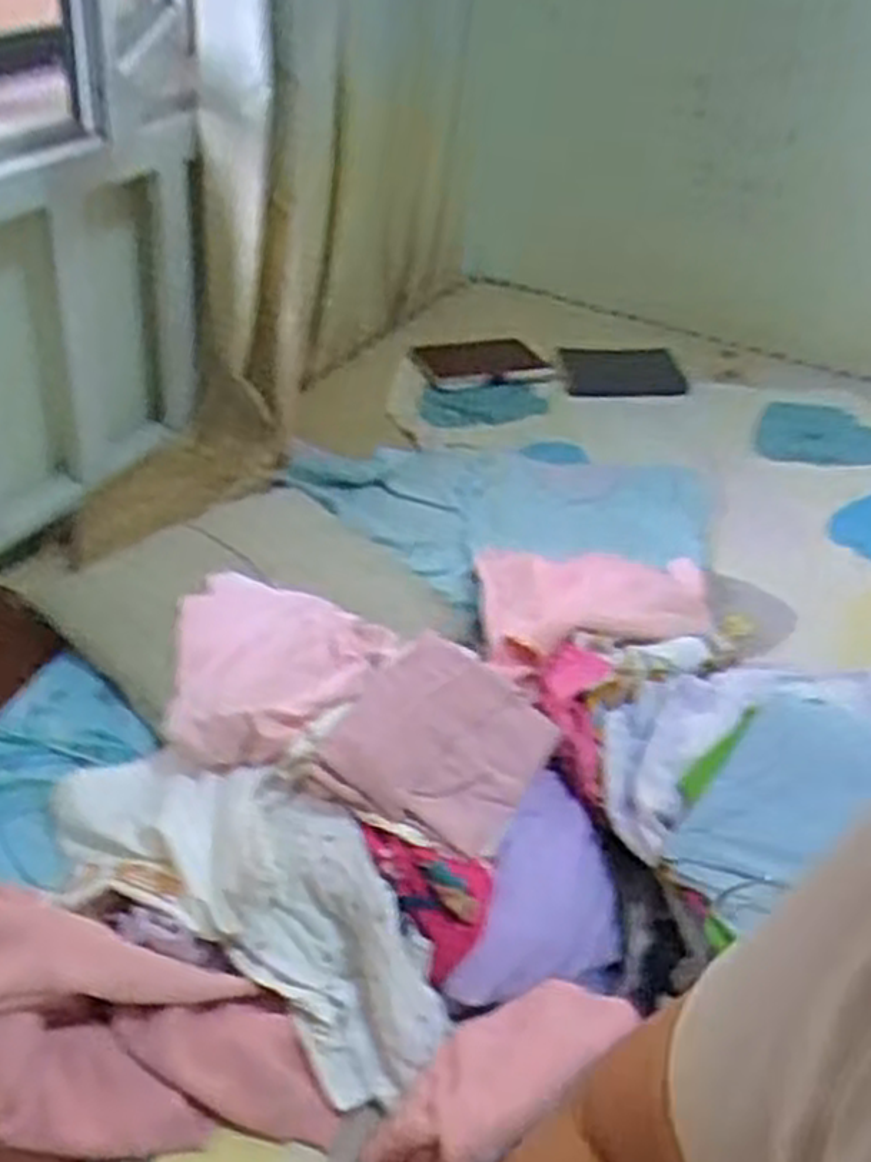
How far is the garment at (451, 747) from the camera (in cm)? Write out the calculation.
Edge pixels: (355, 698), (524, 796)
Physical size ≈ 18.0 cm
Size in pixels = √((524 − 355)² + (796 − 698)²) = 195 px
Focal length ≈ 1140 px
Distance from the camera = focal length × physical size ÷ size in pixels = 1140 × 18.0 ÷ 195 = 105.2 cm
